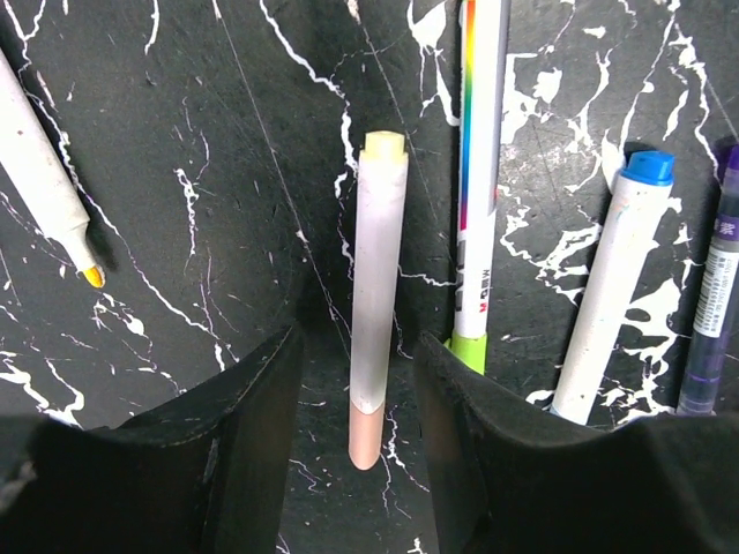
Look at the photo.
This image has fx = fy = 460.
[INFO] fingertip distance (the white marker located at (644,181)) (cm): 9
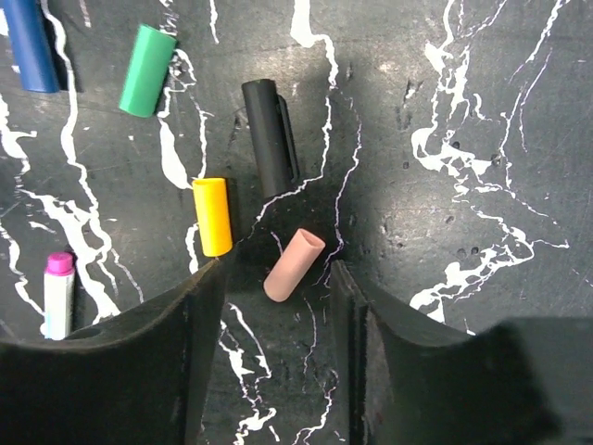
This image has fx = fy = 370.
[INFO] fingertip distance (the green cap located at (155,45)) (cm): 9
